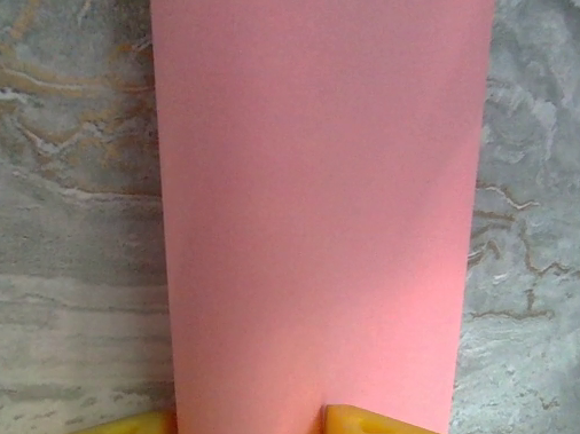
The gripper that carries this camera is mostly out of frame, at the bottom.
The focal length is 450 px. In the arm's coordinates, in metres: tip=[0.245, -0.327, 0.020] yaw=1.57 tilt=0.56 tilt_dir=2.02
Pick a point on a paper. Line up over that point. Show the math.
Paper: pixel (313, 215)
Going straight down, the gripper lands at: (244, 430)
Error right in the image: about 0.017 m
Error up in the image: about 0.044 m
Image right, in the arm's axes = (cos(yaw), sin(yaw)) = (cos(1.57), sin(1.57)) = (0.001, 1.000)
Image up, in the arm's axes = (-sin(yaw), cos(yaw)) = (-1.000, 0.001)
Move = error right * image right + error up * image up = 0.017 * (0.001, 1.000) + 0.044 * (-1.000, 0.001) = (-0.044, 0.017) m
Target = tip + move = (0.245, -0.327) + (-0.044, 0.017) = (0.201, -0.310) m
Distance to move = sqrt((-0.044)^2 + 0.017^2) = 0.047 m
Lined up to begin with (within 0.02 m)? 0.047 >= 0.02, so no
